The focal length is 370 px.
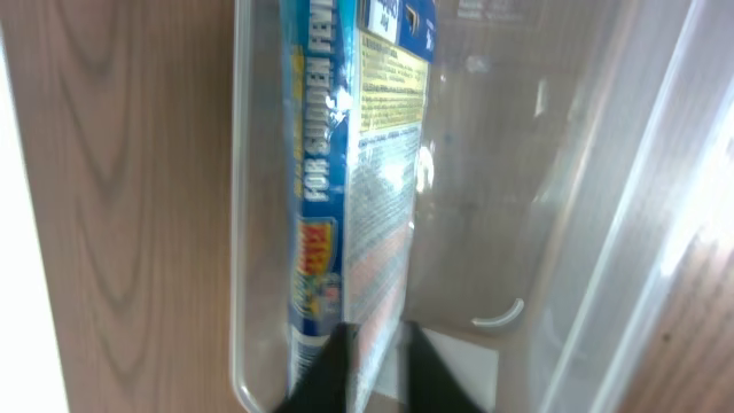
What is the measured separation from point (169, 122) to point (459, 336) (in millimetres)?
242

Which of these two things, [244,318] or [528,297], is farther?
[244,318]

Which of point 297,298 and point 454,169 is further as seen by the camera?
point 454,169

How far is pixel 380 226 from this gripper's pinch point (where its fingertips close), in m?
0.057

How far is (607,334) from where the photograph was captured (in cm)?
19.6

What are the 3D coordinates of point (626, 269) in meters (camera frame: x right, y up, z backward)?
(0.128, -0.031, -0.184)

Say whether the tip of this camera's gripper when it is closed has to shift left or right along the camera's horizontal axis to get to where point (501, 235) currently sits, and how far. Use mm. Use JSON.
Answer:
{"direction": "right", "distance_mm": 72}

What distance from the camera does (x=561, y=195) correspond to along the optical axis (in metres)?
0.186

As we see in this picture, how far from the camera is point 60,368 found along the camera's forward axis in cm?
39.7

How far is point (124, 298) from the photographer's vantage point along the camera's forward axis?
330mm

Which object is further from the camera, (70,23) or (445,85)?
(70,23)

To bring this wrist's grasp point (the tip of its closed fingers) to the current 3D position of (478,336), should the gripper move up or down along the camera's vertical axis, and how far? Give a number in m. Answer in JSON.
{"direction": "down", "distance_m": 0.044}

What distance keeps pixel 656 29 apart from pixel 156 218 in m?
0.329

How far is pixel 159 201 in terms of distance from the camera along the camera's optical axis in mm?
284

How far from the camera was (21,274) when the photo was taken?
344 mm

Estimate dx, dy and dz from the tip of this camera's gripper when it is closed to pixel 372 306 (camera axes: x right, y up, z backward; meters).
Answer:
(0.002, -0.007, -0.057)

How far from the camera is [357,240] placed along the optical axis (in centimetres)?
12.4

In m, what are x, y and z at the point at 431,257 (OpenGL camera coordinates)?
(0.036, -0.029, -0.218)

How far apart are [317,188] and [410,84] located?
0.240ft

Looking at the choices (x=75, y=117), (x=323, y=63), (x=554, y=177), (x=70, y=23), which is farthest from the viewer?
(x=75, y=117)

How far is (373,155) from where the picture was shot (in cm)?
12.5

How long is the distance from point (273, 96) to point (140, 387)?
0.320 m

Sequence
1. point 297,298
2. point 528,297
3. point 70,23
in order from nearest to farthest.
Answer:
1. point 297,298
2. point 528,297
3. point 70,23

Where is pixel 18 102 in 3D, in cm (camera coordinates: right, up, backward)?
(-29.5, 8.8, -31.0)

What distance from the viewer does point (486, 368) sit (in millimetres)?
225

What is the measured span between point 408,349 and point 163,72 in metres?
0.260

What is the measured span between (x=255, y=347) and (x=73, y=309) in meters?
0.213
